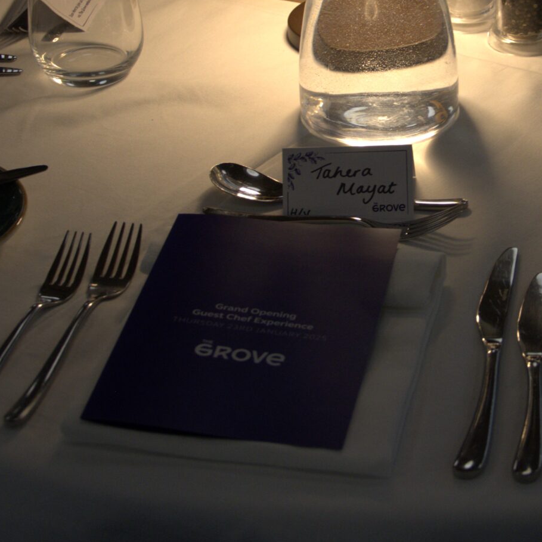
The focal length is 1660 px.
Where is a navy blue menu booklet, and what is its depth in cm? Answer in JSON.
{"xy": [250, 333], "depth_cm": 91.5}
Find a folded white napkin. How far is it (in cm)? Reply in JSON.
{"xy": [369, 405], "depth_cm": 87.9}
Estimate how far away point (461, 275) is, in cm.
98.3
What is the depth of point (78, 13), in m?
1.176
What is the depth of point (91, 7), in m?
1.176
